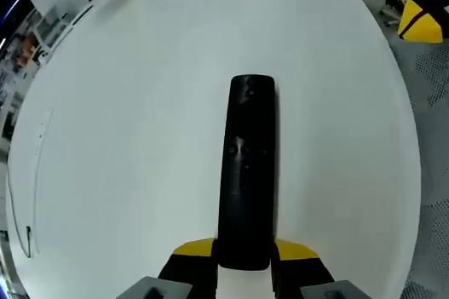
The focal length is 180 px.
**Question:** Is the black remote control at <244, 241>'s width under 2 cm?
A: Yes
B: No
**Answer:** B

